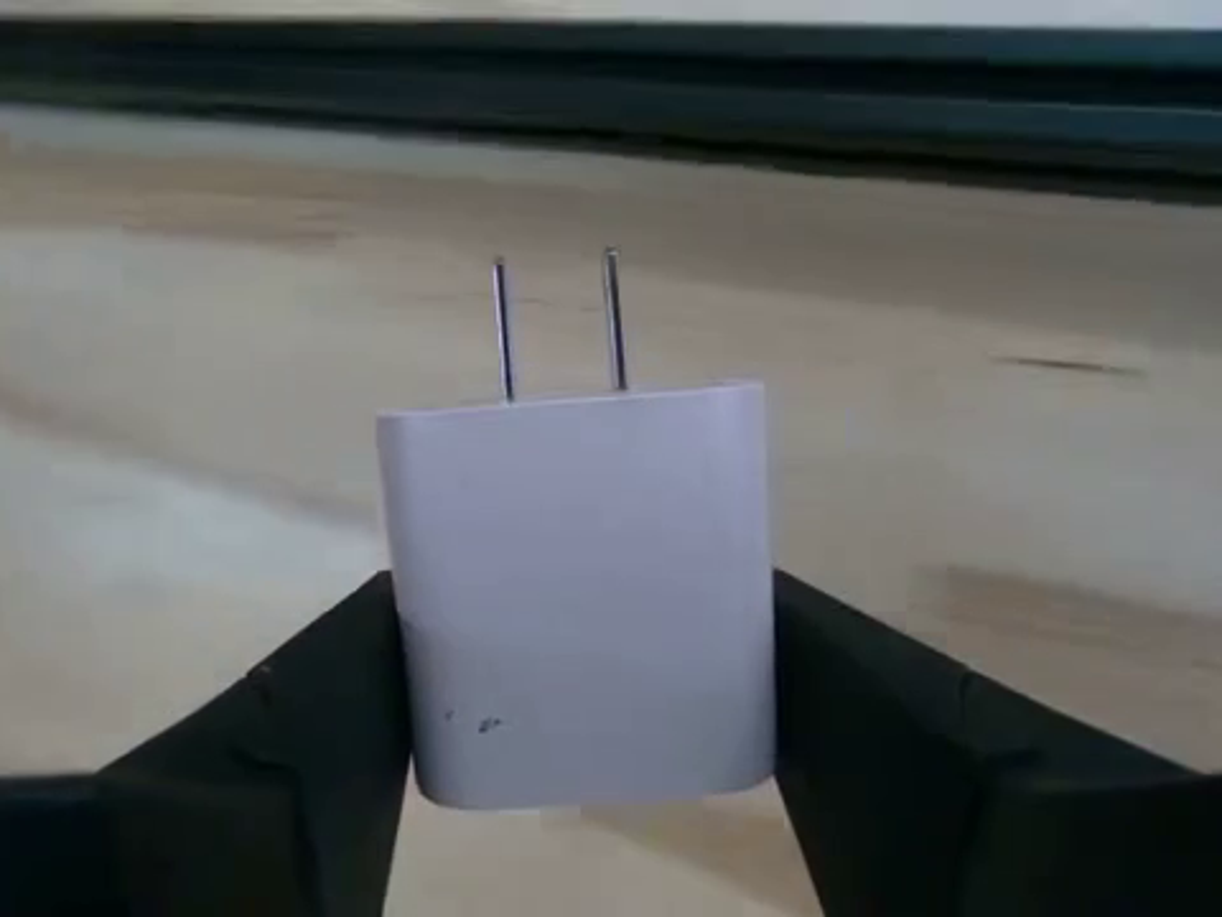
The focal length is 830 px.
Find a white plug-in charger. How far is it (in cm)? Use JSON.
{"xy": [576, 505], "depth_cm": 8.0}
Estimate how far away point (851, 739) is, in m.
0.078
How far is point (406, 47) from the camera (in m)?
0.187
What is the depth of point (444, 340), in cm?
19.4
